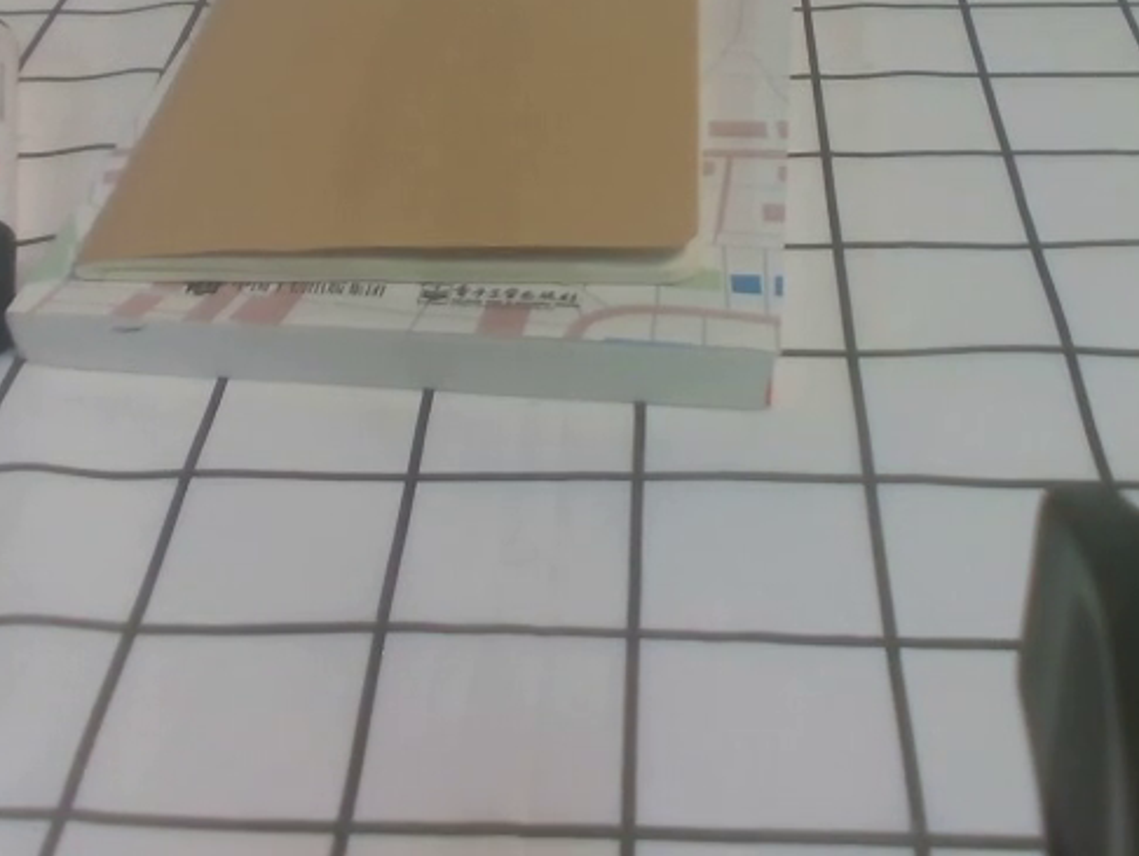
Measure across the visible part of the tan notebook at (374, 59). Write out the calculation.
True size: about 14.1 cm
Endpoints: (184, 61), (698, 58)
Apparent size = sqrt((698 - 184)^2 + (61 - 58)^2) = 514 px
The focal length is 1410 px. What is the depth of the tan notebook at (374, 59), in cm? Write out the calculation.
Depth = focal length * true size / apparent size = 1410 * 14.1 / 514 = 38.7 cm
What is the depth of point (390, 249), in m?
0.323
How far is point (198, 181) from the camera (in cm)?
34.8
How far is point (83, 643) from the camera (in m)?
0.273
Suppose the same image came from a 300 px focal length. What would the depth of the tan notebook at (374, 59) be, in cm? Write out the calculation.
Depth = focal length * true size / apparent size = 300 * 14.1 / 514 = 8.2 cm
